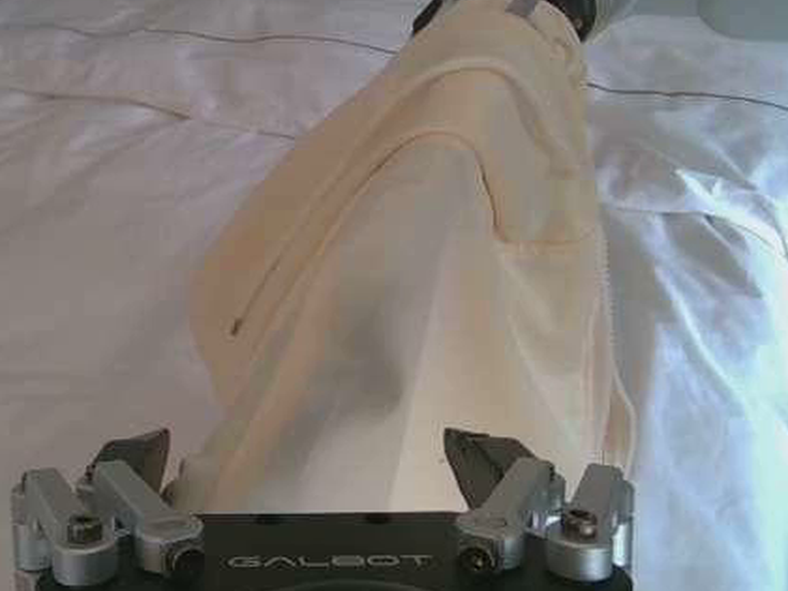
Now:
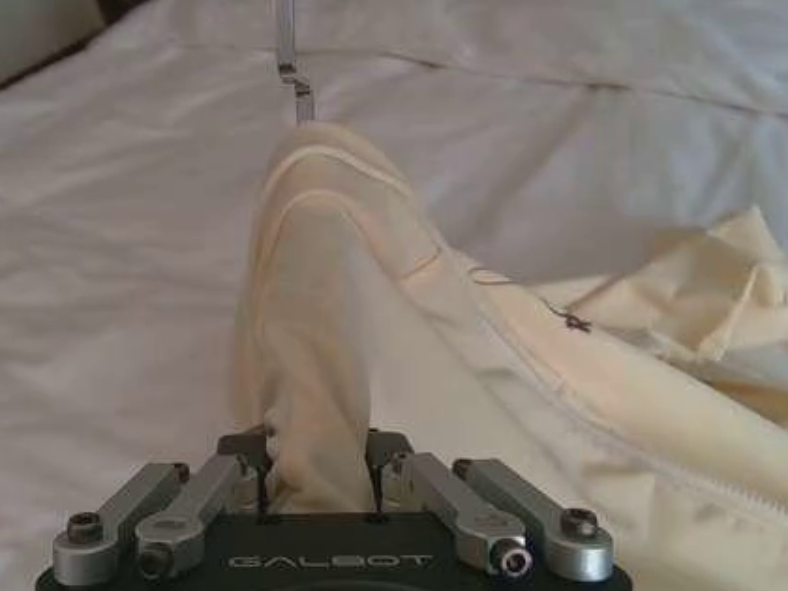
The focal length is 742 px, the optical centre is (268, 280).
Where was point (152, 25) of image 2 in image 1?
out of view
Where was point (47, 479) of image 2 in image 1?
out of view
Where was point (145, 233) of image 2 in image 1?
out of view
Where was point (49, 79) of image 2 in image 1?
out of view
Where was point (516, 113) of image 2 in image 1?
[251, 167]
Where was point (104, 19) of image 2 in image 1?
out of view
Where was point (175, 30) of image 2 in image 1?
out of view
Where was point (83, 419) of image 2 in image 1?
out of view
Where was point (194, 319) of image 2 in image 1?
out of view
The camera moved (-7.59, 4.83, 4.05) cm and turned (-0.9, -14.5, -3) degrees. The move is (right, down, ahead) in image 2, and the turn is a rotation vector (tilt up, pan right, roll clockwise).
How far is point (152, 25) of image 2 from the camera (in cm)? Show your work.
Match in image 1: out of view, so can't triangulate
Estimated depth ≈ 169.7 cm
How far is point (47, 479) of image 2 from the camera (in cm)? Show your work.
Match in image 1: out of view, so can't triangulate
Estimated depth ≈ 62.7 cm
